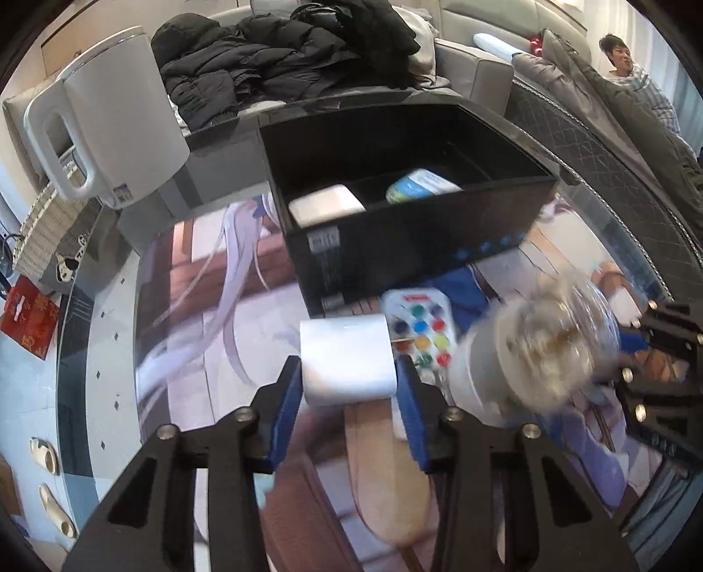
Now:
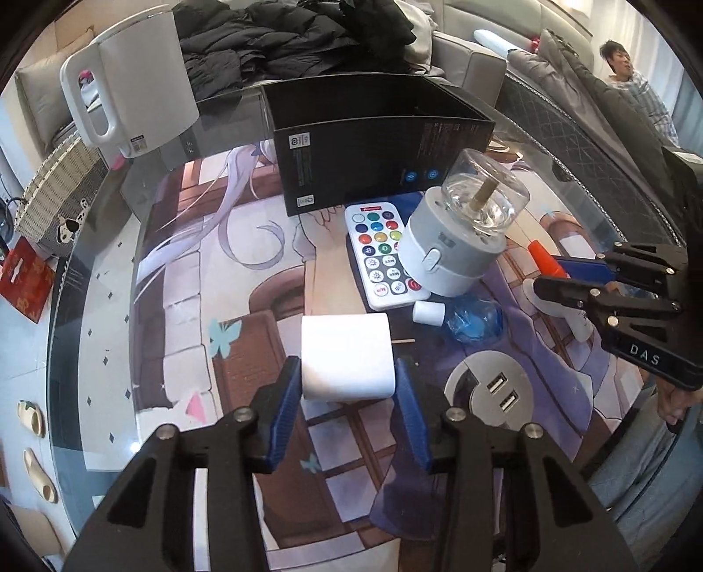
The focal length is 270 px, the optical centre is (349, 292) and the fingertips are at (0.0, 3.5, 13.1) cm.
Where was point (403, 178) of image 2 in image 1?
[453, 257]
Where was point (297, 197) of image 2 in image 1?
[321, 297]
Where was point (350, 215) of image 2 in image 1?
[390, 306]
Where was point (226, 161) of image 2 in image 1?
[223, 225]
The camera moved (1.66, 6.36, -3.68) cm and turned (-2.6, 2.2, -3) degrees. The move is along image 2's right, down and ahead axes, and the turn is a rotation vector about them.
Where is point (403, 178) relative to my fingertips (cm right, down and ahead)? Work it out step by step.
In image 1: (453, 257)
Lens distortion: too large to triangulate
Depth by eye ≈ 19.4 cm
Right of the camera ≈ 4.2 cm
Down from the camera ≈ -8.9 cm
Offset = (right, down, depth) - fingertips = (4.2, -8.9, 19.4) - (0.0, 3.5, 13.1) = (4.2, -12.4, 6.3) cm
Would the fingertips close on that exact spot? no
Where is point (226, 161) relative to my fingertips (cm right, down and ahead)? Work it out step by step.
In image 1: (223, 225)
Lens distortion: too large to triangulate
Depth by eye ≈ 23.1 cm
Right of the camera ≈ -12.5 cm
Down from the camera ≈ -13.3 cm
Offset = (right, down, depth) - fingertips = (-12.5, -13.3, 23.1) - (0.0, 3.5, 13.1) = (-12.5, -16.8, 10.0) cm
Would the fingertips close on that exact spot? no
